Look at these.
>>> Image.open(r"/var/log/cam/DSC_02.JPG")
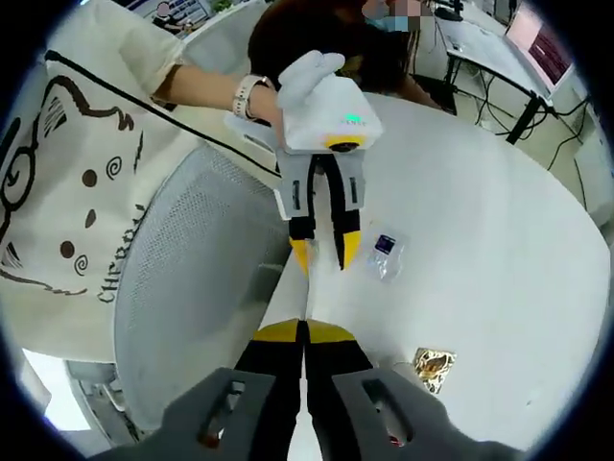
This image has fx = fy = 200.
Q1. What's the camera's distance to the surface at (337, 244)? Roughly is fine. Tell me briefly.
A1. The surface at (337, 244) is at a depth of 228 mm.

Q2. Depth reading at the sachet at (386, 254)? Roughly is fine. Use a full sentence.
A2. The sachet at (386, 254) lies at roughly 245 mm from the camera.

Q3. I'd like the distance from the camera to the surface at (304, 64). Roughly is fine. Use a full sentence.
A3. The surface at (304, 64) appears at a camera distance of 96 mm.

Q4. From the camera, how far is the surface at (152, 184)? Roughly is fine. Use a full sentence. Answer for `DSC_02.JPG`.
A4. The distance between the lens and the surface at (152, 184) is 169 mm.

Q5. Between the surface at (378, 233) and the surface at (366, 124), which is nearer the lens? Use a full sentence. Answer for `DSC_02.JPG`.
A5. Of the surface at (378, 233) and the surface at (366, 124), the one nearer the lens is the surface at (366, 124).

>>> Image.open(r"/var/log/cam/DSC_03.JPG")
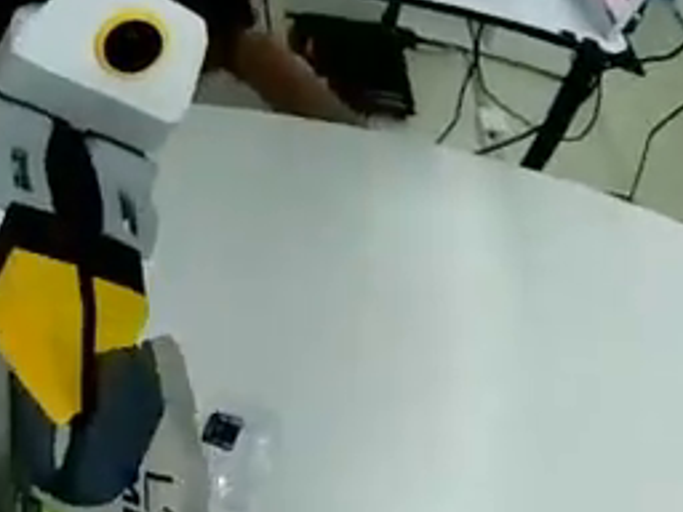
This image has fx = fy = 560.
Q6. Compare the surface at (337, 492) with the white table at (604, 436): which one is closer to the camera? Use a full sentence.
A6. Looking at the surface at (337, 492) and the white table at (604, 436), the camera sits closer to the surface at (337, 492).

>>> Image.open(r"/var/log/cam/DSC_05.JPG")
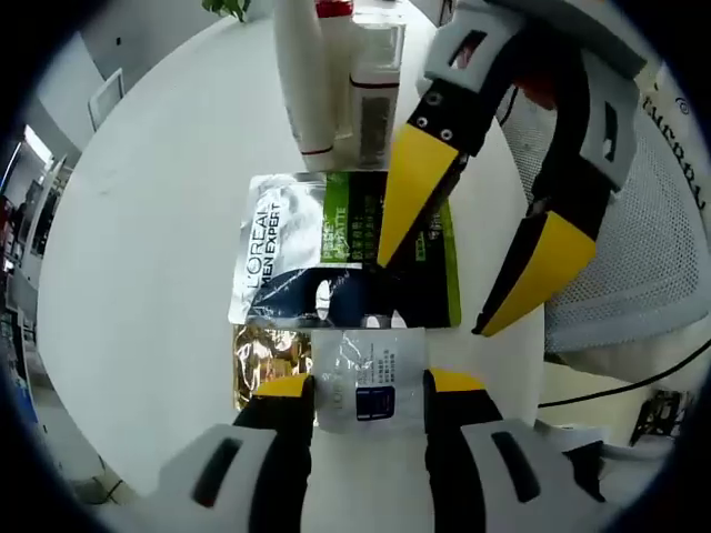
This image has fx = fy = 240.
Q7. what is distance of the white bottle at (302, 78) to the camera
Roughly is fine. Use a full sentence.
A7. From where the picture was taken, the white bottle at (302, 78) is about 87 mm away.

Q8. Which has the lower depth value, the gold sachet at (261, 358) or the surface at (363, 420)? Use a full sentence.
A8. Comparing the gold sachet at (261, 358) and the surface at (363, 420), the smaller distance from the camera belongs to the surface at (363, 420).

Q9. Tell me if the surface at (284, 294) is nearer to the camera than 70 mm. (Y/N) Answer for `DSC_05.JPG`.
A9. N

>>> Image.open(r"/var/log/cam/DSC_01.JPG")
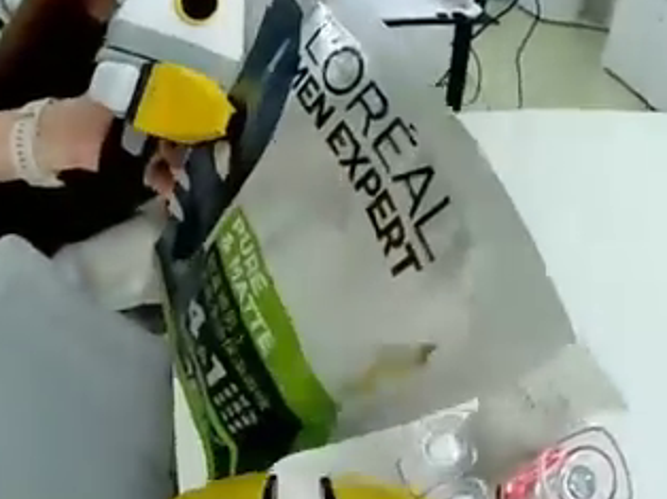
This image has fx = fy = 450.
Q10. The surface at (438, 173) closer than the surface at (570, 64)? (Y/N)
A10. Y

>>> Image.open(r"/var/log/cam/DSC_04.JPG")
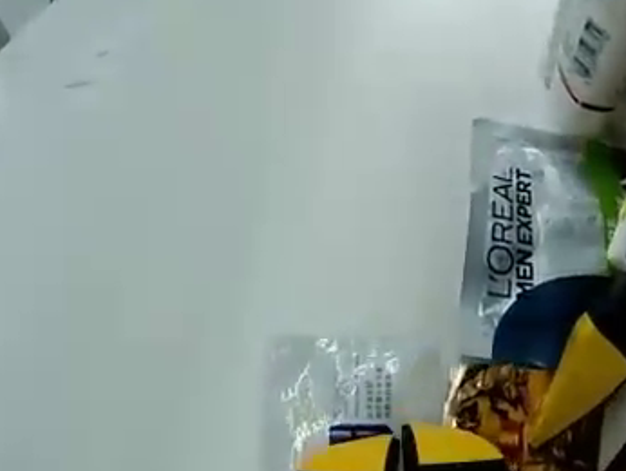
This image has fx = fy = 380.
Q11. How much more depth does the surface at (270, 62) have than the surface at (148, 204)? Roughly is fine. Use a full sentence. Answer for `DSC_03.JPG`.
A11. Measured from the camera, the surface at (270, 62) sits behind the surface at (148, 204) by 458 mm.

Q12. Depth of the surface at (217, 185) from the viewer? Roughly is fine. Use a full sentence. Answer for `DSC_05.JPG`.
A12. In camera coordinates, the surface at (217, 185) has a depth of 178 mm.

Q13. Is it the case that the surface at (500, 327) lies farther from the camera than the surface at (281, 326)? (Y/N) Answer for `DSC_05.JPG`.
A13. N

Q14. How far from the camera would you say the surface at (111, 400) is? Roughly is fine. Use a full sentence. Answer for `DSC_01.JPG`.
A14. From the lens, the surface at (111, 400) is about 282 mm away.

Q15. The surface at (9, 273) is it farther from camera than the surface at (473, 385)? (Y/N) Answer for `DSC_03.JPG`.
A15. N

